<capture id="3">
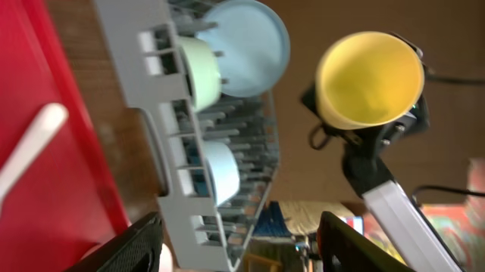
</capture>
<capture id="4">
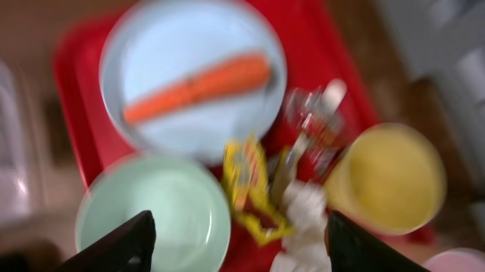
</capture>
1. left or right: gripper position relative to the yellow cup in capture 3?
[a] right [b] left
[b]
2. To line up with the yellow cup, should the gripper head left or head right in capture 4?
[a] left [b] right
[b]
